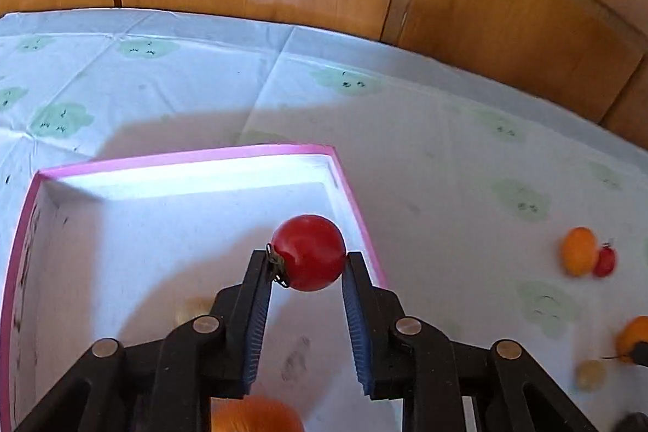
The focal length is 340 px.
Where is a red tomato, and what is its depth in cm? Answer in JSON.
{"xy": [306, 246], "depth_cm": 11.1}
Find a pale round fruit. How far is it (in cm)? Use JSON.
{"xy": [193, 307], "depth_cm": 13.2}
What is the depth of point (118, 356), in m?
0.061
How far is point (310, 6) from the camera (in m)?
0.371
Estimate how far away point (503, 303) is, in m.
0.181
